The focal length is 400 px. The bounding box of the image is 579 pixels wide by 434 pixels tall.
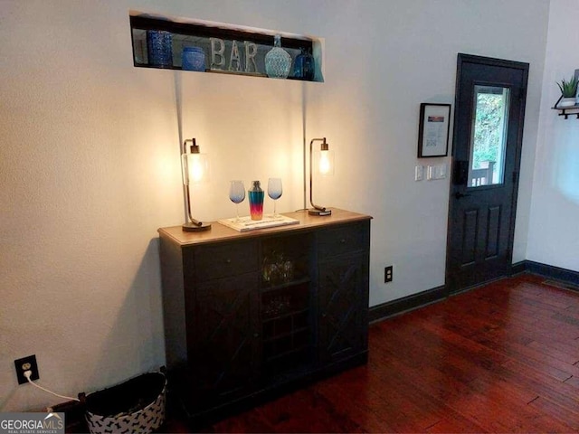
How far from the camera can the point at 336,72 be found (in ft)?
8.46

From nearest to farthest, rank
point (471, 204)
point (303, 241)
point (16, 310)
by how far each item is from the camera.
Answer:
point (16, 310) → point (303, 241) → point (471, 204)

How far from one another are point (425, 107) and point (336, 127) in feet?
2.75

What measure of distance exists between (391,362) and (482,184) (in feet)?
6.39

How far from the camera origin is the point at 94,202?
76.1 inches

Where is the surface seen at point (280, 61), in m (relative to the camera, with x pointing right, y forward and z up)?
(-0.06, 2.37, 0.92)

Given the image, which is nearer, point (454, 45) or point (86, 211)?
point (86, 211)

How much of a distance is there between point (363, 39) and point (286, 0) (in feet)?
2.04

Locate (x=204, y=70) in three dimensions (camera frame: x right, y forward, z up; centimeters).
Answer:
(-46, 217, 80)

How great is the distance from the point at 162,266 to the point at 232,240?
0.47 m

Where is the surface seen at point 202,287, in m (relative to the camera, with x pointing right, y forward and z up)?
(-0.40, 1.85, -0.33)

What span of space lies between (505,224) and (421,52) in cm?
194

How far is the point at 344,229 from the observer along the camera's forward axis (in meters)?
2.29

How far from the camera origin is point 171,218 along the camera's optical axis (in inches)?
84.7

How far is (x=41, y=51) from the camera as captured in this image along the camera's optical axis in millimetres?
1726

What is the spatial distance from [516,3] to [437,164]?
5.26 ft

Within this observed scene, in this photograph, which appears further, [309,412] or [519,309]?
[519,309]

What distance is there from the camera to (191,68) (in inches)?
83.1

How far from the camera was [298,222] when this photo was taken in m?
2.15

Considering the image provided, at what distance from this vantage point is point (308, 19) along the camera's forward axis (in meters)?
2.40

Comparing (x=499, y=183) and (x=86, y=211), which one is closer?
(x=86, y=211)

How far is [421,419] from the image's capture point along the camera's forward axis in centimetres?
200

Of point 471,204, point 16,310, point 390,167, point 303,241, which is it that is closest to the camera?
point 16,310
